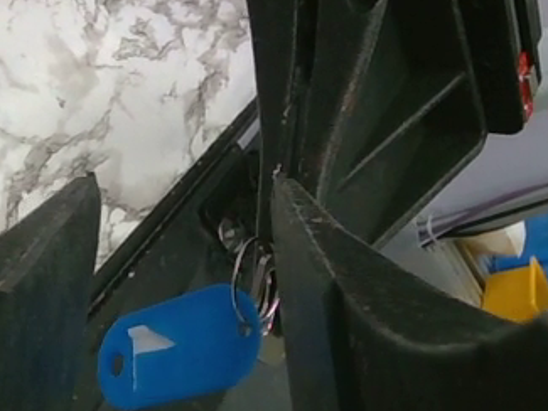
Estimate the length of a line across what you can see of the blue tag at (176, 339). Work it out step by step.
True size ≈ 2.0 cm
Edges: (167, 301), (190, 396)
Size in the image = √((190 - 167)² + (396 - 301)²) = 98 px
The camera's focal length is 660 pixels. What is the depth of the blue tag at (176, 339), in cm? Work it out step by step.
Depth = focal length × true size / size in the image = 660 × 2.0 / 98 = 13.5 cm
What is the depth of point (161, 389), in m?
0.137
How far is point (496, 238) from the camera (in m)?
0.981
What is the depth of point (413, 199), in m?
0.172
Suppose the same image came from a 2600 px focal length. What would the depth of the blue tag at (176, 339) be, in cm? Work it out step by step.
Depth = focal length × true size / size in the image = 2600 × 2.0 / 98 = 53.1 cm
